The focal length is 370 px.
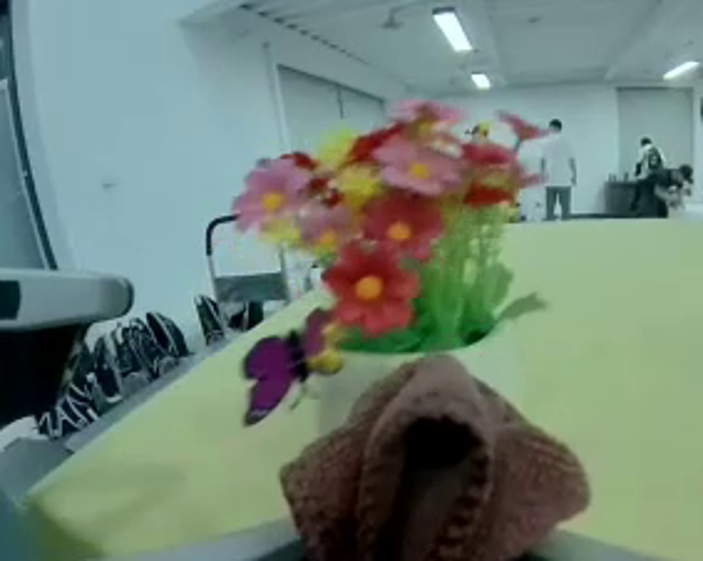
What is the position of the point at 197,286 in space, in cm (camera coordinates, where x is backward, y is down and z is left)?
(-280.5, 3.4, 116.6)

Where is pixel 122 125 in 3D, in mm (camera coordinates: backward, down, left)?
(-2256, -1020, 1490)

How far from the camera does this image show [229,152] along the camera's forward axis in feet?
10.232

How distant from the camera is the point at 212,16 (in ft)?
8.587

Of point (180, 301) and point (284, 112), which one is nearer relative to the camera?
point (180, 301)

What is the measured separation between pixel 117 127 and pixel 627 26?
16.898 feet

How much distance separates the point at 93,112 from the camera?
2.065 metres

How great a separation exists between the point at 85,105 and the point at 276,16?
2.104 meters

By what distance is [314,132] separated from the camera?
4506 mm

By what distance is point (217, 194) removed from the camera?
9.880 feet

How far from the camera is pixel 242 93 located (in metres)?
3.218

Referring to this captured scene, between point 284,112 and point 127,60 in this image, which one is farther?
point 284,112

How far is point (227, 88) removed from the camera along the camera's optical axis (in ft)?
10.058

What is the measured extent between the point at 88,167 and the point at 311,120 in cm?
287.6

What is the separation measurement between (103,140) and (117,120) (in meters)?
0.177

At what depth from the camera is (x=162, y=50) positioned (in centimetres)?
245.9

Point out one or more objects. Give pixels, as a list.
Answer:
- cloth (426, 490)
